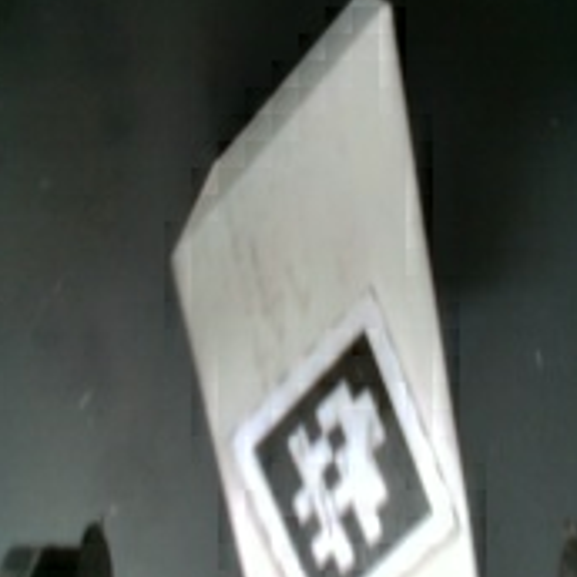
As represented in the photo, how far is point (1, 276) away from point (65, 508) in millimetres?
31

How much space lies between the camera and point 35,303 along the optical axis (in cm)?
11.0

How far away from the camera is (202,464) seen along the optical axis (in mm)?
115

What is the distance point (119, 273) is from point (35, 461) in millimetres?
32

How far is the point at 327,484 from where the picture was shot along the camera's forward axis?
0.08 m

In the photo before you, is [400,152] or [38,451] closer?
[400,152]

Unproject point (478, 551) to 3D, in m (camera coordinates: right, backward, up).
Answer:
(0.042, -0.117, -0.033)

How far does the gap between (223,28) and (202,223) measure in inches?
1.29

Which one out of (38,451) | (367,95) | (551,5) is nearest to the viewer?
(367,95)

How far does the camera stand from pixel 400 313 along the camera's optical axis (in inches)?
2.93

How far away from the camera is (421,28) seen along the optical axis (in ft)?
0.32

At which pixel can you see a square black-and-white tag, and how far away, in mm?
(343,481), 79 mm

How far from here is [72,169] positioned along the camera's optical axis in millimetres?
105

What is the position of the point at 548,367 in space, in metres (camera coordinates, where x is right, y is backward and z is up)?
(0.053, -0.108, -0.009)

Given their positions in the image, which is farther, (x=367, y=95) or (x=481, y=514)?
(x=481, y=514)

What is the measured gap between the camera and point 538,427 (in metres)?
0.11

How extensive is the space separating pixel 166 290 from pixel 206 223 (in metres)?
0.04

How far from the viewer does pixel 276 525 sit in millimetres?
81
